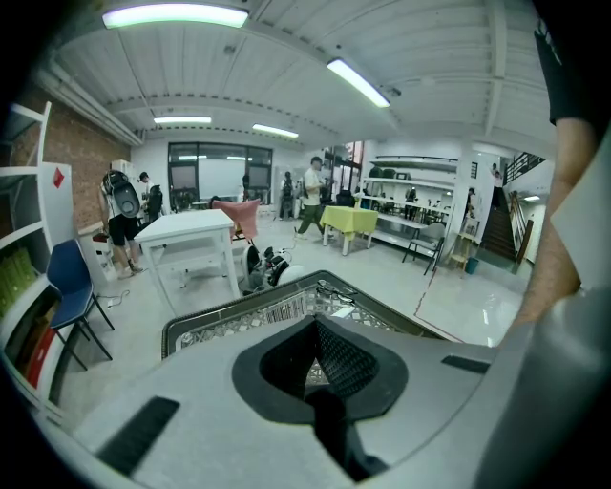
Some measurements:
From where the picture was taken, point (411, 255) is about 2.54 meters away.
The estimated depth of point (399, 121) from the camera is 2.30 meters.
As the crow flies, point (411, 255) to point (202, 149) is 6.25 meters.
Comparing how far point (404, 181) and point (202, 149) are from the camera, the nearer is point (404, 181).
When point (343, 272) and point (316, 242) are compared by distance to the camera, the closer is point (343, 272).
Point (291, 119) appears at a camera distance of 2.93 meters.
